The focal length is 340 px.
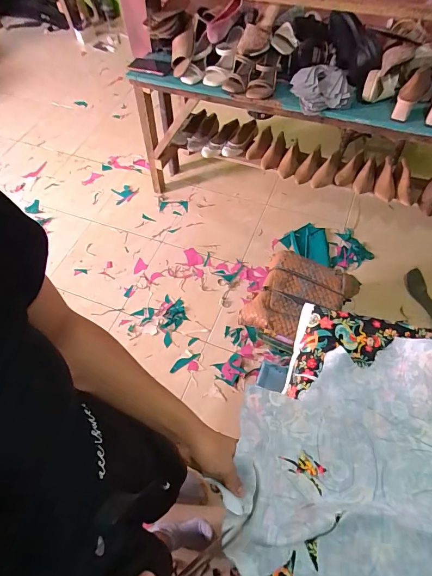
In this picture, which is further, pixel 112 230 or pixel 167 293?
pixel 112 230

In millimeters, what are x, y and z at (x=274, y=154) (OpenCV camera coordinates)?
(277, -630, 1590)

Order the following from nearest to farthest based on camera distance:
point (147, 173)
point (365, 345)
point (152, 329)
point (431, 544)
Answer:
point (431, 544), point (365, 345), point (152, 329), point (147, 173)

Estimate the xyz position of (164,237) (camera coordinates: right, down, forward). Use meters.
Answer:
(-0.260, -0.254, 1.677)

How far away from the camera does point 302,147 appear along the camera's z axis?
2.022 m

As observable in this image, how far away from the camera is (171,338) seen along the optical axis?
1.386 m

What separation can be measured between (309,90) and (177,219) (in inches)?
35.03

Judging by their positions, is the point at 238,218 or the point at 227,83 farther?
the point at 238,218

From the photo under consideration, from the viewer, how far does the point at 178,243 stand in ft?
5.415

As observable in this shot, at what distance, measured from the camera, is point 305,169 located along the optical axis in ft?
5.008

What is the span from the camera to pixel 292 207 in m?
1.720

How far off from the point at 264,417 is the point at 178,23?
1512 millimetres

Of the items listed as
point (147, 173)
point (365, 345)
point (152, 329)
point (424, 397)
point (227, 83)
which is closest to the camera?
point (424, 397)

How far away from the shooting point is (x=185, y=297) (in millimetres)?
1488

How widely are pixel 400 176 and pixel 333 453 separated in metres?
1.369

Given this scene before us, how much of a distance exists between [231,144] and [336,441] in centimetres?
141.2

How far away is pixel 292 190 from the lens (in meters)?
1.603

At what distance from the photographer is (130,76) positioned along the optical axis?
132.1 centimetres

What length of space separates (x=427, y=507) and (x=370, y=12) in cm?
128.7

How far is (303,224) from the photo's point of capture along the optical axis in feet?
5.453

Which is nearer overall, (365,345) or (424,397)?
(424,397)

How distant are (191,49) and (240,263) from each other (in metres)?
0.862

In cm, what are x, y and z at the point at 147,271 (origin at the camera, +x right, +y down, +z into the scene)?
(-32.0, -7.8, 157.2)
